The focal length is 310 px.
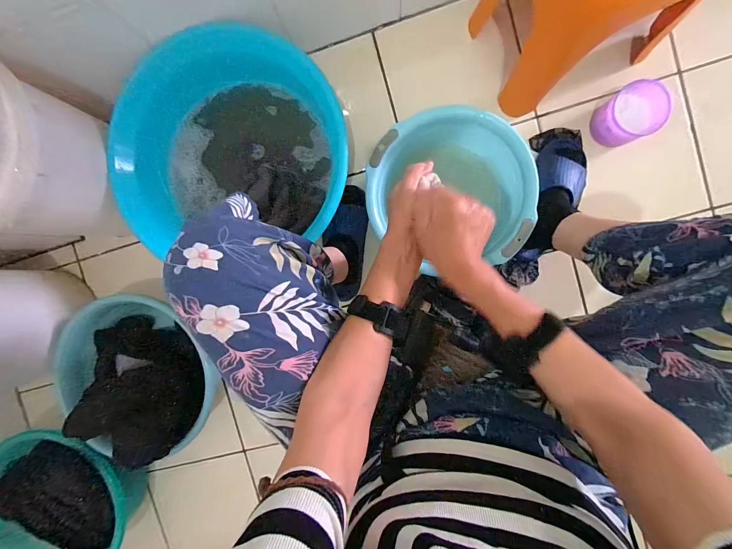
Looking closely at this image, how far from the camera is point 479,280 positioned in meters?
0.34

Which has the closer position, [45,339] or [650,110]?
[650,110]

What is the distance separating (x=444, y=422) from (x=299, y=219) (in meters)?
0.48

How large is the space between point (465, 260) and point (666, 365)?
0.23m

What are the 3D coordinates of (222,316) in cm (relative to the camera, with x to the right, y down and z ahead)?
(-13.2, 3.9, 28.4)

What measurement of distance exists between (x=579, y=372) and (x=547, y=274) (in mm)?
554

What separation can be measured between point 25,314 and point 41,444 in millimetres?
367

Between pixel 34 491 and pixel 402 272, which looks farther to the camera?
pixel 34 491

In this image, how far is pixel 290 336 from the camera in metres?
0.32

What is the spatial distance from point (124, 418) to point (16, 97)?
0.69 metres

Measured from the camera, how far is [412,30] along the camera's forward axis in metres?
0.70

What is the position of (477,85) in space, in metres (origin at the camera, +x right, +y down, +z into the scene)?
(0.262, -0.446, 0.728)

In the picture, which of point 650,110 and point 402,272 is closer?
point 402,272

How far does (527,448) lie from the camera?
322 millimetres

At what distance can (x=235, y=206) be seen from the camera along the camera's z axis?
15.37 inches

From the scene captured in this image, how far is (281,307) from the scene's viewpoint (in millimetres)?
311

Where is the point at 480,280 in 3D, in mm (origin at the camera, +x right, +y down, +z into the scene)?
(125, 7, 335)

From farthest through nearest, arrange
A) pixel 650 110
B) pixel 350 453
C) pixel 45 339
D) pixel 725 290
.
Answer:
pixel 45 339
pixel 650 110
pixel 725 290
pixel 350 453

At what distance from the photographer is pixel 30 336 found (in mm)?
815

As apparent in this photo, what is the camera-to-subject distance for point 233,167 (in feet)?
2.38

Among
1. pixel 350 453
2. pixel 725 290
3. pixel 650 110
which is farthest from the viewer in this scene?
pixel 650 110

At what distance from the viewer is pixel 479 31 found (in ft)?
2.23

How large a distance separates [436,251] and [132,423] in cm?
87.5
